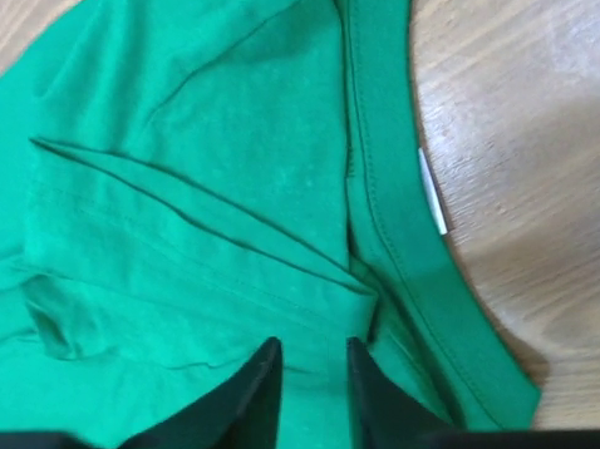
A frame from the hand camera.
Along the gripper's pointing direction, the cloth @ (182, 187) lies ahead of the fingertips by 8.6 cm.
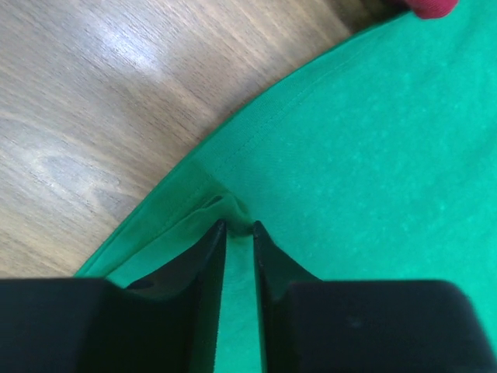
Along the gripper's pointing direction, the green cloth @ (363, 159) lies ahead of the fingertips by 3.5 cm.
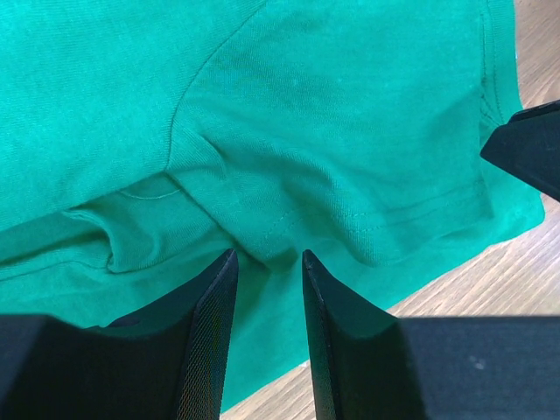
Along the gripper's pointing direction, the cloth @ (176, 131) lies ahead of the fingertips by 1.9 cm.
